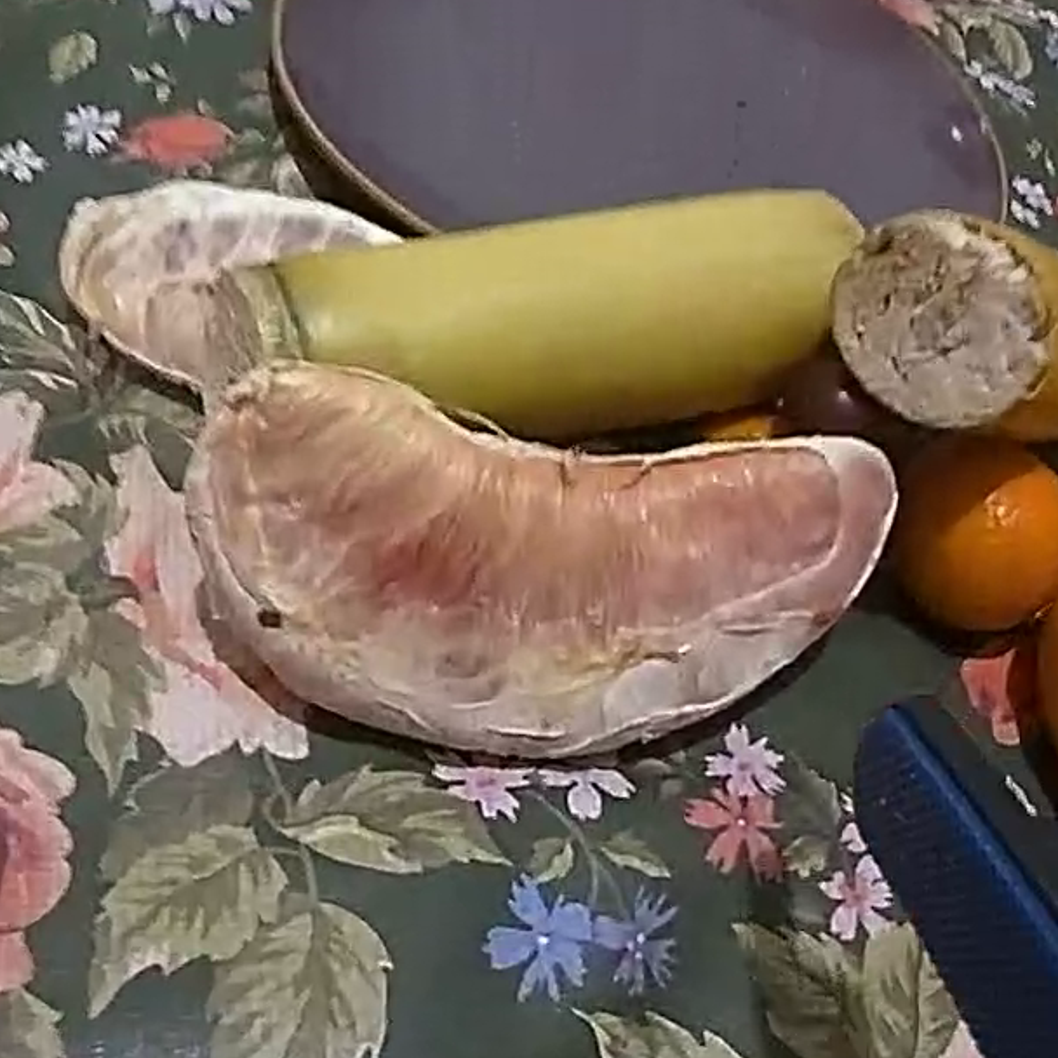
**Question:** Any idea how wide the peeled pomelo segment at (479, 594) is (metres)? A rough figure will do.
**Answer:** 0.04 metres

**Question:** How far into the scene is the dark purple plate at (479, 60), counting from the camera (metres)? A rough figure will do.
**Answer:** 0.27 metres

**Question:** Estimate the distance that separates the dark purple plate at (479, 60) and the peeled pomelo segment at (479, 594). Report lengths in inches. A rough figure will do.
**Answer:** 7 inches

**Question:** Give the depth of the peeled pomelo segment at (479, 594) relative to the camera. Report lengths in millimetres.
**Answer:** 141 millimetres

